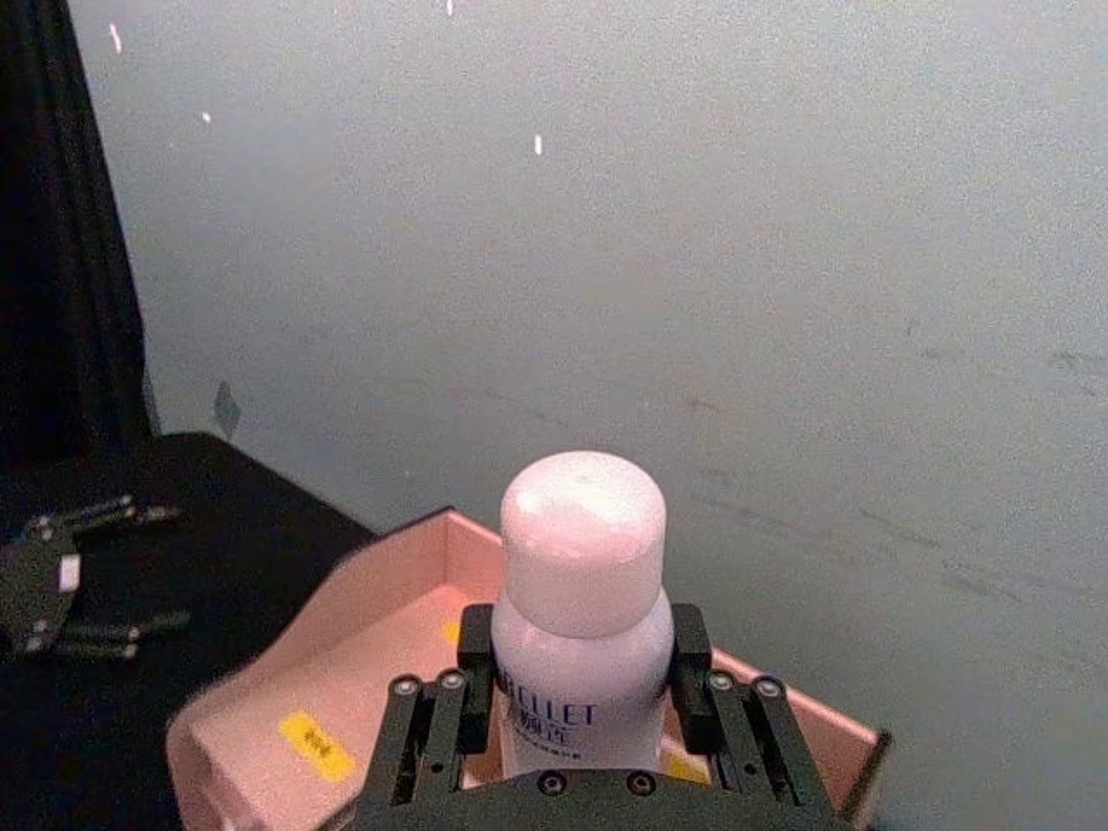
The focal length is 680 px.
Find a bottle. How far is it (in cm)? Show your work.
Location: (582, 622)
Edge pixels: (494, 616), (669, 608)
Apparent size = √((669 - 494)² + (616 - 608)²) = 175 px
True size ≈ 3.7 cm
Distance from the camera = focal length · true size / apparent size = 680 · 3.7 / 175 = 14.4 cm
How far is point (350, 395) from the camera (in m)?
0.644
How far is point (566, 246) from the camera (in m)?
0.439
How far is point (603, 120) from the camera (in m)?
0.398
